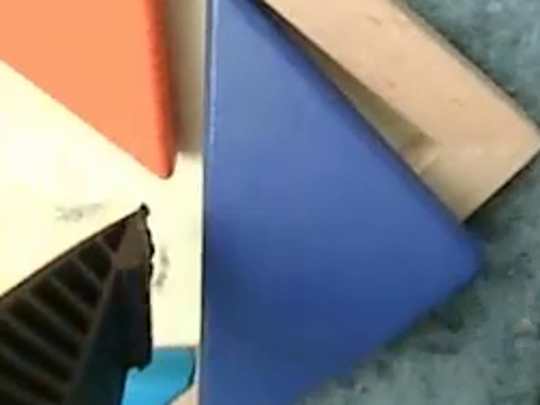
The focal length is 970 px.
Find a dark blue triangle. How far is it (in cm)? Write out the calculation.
Pixel: (331, 249)
Endpoints: (205, 218), (460, 223)
Size in the image = sqrt((460 - 205)**2 + (223 - 218)**2) = 255 px
Real size ~ 3.1 cm
Distance = focal length * real size / size in the image = 970 * 3.1 / 255 = 11.8 cm
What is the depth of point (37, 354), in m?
0.101
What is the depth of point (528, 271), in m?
0.132
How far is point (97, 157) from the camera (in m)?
0.128
